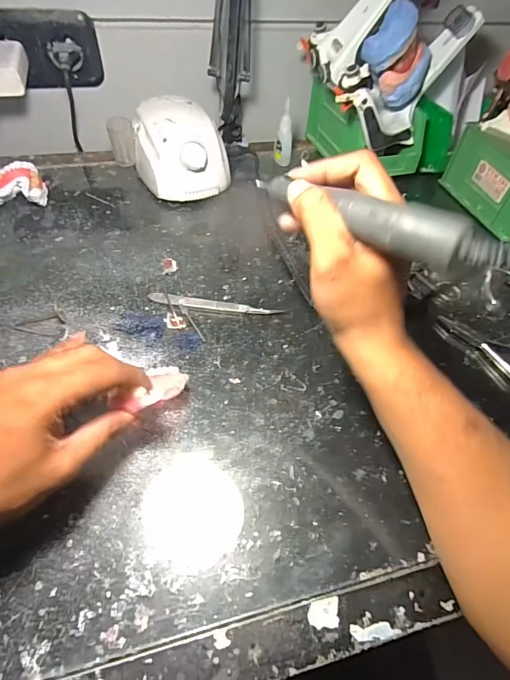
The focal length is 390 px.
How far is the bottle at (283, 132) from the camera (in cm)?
56.0
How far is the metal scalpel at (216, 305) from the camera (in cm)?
40.3
